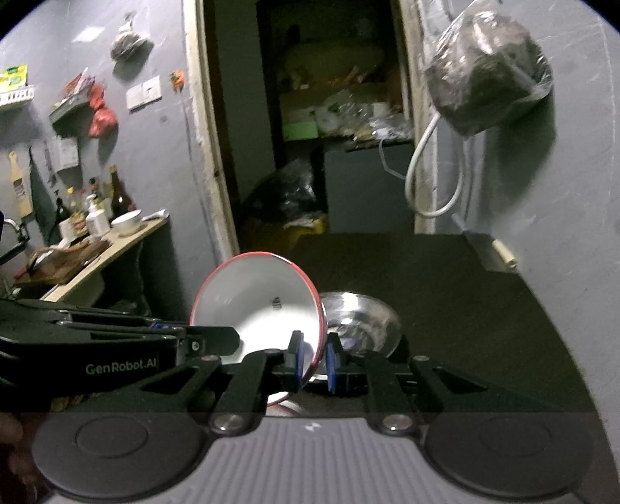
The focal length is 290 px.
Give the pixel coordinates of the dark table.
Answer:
(465, 302)

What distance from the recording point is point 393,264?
0.542 metres

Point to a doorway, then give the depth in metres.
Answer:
(302, 116), 1.860 metres

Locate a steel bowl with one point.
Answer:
(360, 322)

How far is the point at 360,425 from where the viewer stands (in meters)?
0.054

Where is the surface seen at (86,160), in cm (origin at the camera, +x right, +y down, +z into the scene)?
(-102.5, -48.4, 92.1)

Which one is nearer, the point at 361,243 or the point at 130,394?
the point at 130,394

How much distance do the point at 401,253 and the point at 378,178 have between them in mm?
715

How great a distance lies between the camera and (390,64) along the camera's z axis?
1.555 metres

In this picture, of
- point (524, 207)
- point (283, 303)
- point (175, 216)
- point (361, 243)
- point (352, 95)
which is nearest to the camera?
point (283, 303)

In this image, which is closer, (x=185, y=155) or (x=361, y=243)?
(x=361, y=243)

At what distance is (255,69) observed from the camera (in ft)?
5.401

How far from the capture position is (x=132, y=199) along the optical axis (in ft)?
3.253

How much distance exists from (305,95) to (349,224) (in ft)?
3.749

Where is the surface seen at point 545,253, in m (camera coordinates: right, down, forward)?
(0.385, -0.025, 0.368)

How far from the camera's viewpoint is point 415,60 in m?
0.659

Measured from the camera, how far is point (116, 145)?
0.888 meters

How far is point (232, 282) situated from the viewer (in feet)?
0.554
